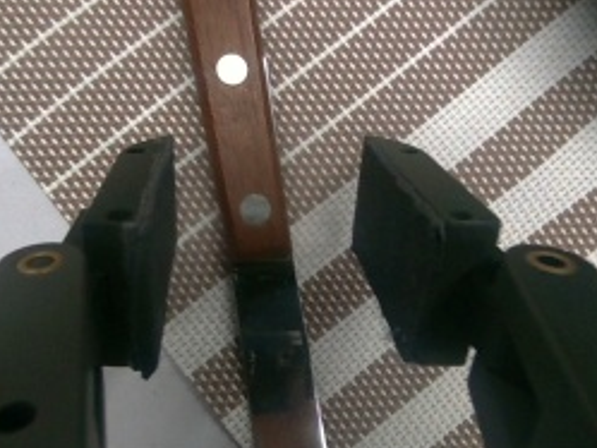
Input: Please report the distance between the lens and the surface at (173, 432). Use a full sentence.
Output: The z-distance from the camera to the surface at (173, 432) is 4.2in.
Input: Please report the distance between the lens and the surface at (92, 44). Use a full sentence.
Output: The z-distance from the camera to the surface at (92, 44) is 4.1in.
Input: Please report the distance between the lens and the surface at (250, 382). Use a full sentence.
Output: The z-distance from the camera to the surface at (250, 382) is 4.1in.
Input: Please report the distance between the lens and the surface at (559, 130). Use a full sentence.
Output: The z-distance from the camera to the surface at (559, 130) is 4.8in.
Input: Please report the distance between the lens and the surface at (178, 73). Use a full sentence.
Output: The z-distance from the camera to the surface at (178, 73) is 4.2in.
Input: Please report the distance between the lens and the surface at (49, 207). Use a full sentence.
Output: The z-distance from the camera to the surface at (49, 207) is 4.1in.
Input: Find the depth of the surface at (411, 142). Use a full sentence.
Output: Along the camera's viewing axis, the surface at (411, 142) is 4.5in out.
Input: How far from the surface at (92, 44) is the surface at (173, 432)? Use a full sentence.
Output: The surface at (173, 432) and the surface at (92, 44) sit about 3.3in from each other.
